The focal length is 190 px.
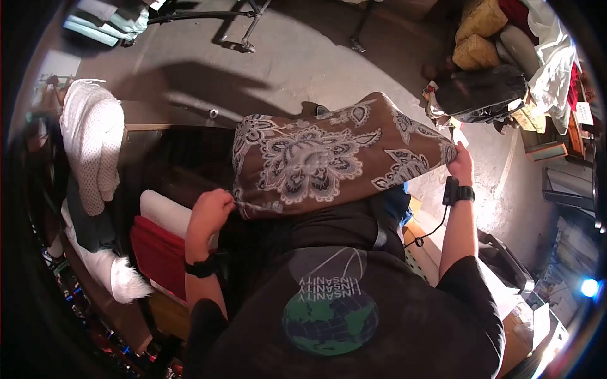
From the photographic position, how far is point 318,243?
319mm

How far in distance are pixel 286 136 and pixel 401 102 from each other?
2.981ft

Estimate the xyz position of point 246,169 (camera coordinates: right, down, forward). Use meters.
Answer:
(-0.166, -0.033, 0.464)

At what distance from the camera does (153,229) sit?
1.215 feet

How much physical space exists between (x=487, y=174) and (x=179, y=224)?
6.563 feet

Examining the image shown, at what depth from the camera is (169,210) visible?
1.359 ft

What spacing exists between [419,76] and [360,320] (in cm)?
138.2

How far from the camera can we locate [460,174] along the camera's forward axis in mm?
395

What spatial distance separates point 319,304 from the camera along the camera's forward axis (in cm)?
22.1

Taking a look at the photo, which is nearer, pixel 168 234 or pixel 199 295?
pixel 199 295

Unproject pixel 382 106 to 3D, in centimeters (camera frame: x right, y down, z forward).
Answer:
(21.9, -23.9, 54.8)

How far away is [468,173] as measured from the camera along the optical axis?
1.257ft

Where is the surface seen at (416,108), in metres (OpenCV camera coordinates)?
(0.669, -0.486, 1.059)

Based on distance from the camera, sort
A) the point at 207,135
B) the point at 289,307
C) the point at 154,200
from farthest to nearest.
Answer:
the point at 207,135, the point at 154,200, the point at 289,307

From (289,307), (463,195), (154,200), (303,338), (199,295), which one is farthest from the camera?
(154,200)

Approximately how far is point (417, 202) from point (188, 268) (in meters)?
0.679

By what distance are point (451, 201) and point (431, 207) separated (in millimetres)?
965

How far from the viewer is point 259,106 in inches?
44.92

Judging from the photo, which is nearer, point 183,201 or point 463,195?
point 463,195

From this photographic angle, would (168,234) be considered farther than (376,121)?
No

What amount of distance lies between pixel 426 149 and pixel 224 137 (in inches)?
39.42

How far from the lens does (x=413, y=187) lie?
1212 mm

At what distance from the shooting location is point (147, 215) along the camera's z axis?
388 mm
